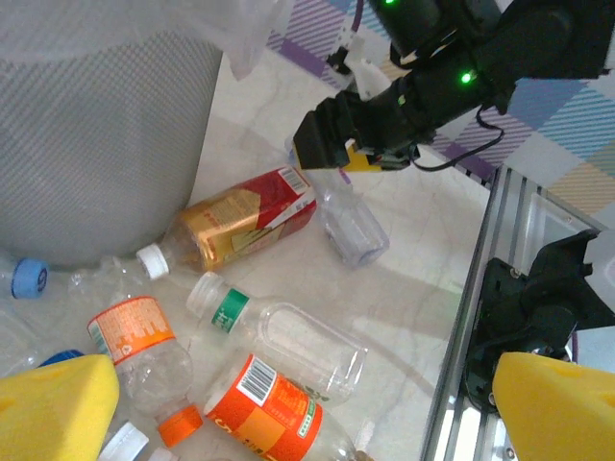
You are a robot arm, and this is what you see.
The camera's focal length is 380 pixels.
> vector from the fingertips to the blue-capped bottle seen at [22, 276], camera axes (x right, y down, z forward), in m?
-0.219, -0.001, 0.199
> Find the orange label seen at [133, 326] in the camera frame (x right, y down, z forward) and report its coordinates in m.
-0.128, 0.072, 0.285
